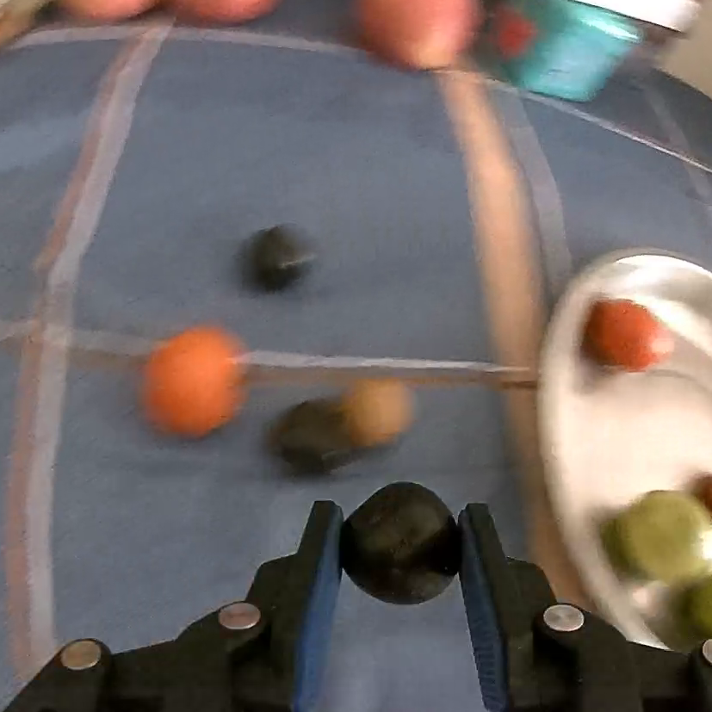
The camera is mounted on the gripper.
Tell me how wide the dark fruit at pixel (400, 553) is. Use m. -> About 0.027 m
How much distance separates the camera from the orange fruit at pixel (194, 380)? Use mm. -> About 161 mm
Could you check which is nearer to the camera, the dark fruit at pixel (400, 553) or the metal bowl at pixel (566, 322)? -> The dark fruit
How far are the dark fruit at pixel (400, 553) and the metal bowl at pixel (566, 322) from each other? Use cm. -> About 14.1 cm
